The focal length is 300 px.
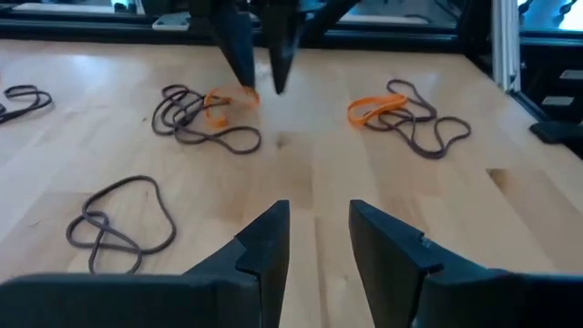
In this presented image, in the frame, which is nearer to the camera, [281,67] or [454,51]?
[281,67]

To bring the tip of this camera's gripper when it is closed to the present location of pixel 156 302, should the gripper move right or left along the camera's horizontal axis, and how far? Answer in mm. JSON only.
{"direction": "left", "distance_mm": 27}

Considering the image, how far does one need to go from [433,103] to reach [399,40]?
0.471 feet

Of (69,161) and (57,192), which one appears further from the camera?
(69,161)

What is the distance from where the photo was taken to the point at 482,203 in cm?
21.1

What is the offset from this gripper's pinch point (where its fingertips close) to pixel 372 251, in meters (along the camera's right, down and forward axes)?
(0.013, 0.006, -0.024)

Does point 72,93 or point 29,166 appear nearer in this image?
point 29,166

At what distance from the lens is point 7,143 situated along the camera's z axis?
0.243 metres

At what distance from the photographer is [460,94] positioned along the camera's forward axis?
33.1 centimetres

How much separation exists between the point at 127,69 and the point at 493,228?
1.306ft

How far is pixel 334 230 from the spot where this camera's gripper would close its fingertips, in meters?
0.085

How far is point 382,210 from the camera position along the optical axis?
0.670 feet

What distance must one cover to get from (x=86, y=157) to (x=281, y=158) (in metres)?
0.155

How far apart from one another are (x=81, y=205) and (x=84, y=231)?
0.025 metres

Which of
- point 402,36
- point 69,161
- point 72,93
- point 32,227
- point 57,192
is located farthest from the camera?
point 402,36

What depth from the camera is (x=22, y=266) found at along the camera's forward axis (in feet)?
0.537

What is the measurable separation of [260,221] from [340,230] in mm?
115

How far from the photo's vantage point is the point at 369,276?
0.288 feet

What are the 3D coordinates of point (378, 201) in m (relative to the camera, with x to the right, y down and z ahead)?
(0.060, 0.025, 0.209)

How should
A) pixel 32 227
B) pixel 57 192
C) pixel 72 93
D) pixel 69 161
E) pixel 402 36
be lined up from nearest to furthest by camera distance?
pixel 32 227 < pixel 57 192 < pixel 69 161 < pixel 72 93 < pixel 402 36

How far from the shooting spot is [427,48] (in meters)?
0.414

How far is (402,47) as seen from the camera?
16.28 inches

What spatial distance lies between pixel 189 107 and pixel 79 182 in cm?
11.8

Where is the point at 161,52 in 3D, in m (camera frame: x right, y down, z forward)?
(-0.175, -0.152, 0.389)

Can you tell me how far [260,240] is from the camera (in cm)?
7.2

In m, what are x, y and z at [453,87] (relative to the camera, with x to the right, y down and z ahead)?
(0.187, -0.094, 0.344)

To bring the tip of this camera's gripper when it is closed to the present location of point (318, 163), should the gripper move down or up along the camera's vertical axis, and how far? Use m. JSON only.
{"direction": "up", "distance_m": 0.022}
